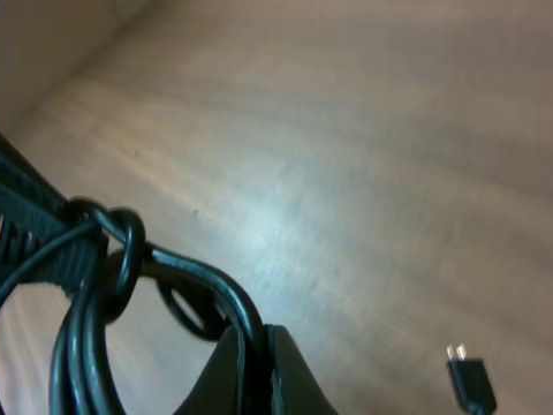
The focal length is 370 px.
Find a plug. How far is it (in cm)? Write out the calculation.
Pixel: (469, 378)
Opposite edges: (453, 385), (486, 374)
Size in the image = sqrt((486 - 453)^2 + (385 - 374)^2) = 35 px
Actual size ≈ 2.1 cm
Depth = focal length * actual size / size in the image = 370 * 2.1 / 35 = 22.2 cm
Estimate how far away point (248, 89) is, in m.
0.491
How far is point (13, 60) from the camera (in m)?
0.697
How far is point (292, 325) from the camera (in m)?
0.290
